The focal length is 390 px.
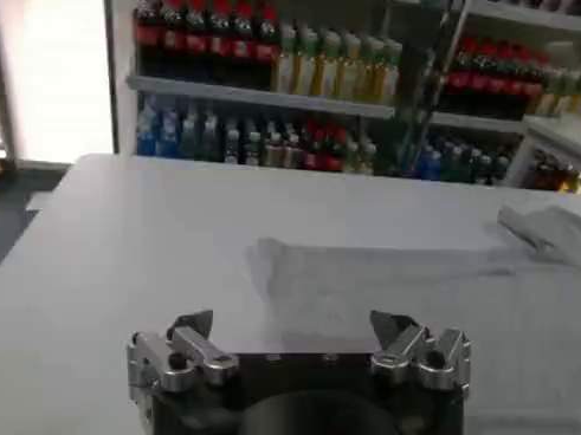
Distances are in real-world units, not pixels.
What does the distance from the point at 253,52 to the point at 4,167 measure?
4.669 ft

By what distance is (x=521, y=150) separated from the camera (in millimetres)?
1358

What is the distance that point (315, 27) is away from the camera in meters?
1.31

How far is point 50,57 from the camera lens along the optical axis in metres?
1.64

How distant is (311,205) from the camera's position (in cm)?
51.7

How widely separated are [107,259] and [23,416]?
0.510 feet

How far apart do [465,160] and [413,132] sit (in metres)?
0.35

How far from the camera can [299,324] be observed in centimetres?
33.1

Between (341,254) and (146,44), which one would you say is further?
(146,44)

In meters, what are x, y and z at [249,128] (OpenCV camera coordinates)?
(-0.150, -0.318, 1.392)

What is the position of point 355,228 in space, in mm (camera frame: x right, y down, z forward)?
(79, 14, 485)

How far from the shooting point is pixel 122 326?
294mm

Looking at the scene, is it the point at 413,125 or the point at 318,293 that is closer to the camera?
the point at 318,293

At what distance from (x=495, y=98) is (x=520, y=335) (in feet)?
4.39

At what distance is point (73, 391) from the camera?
0.24 meters

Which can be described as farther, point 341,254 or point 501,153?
point 501,153

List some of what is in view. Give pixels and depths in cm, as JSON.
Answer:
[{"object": "shirt", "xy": [459, 296], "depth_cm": 40.4}]

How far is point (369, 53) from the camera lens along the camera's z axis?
1.30 metres
